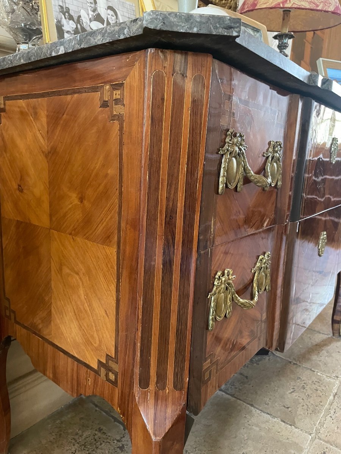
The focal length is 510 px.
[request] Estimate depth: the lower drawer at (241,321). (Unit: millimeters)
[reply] It's about 882 millimeters away.
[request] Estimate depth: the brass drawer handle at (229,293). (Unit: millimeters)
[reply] It's about 813 millimeters away.
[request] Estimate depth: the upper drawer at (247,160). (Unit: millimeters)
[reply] It's about 801 millimeters away.
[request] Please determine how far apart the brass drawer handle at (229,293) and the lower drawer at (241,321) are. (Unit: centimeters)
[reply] Around 9.4 centimeters, point to point.
